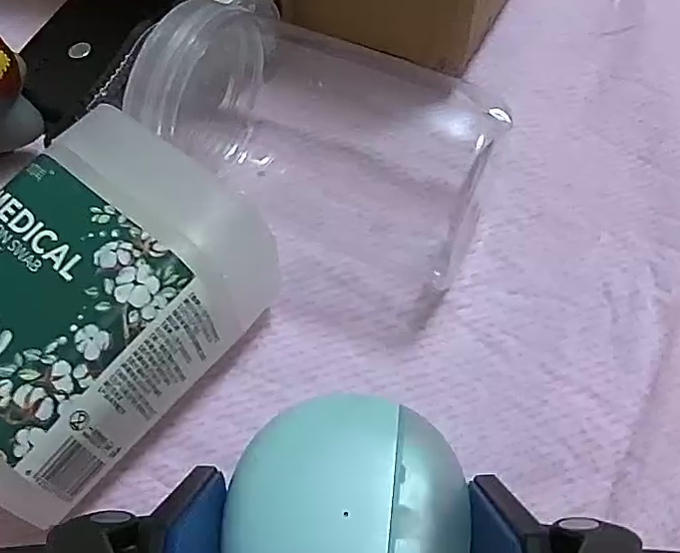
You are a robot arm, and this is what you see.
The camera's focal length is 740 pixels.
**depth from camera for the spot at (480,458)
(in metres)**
0.171 metres or so.

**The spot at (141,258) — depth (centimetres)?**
Estimated at 15.1 centimetres.

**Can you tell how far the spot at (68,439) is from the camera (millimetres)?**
Somewhere near 140 millimetres.

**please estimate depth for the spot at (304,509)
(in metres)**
It's 0.121 metres away.

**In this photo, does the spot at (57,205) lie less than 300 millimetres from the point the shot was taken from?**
yes

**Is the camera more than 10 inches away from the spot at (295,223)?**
no

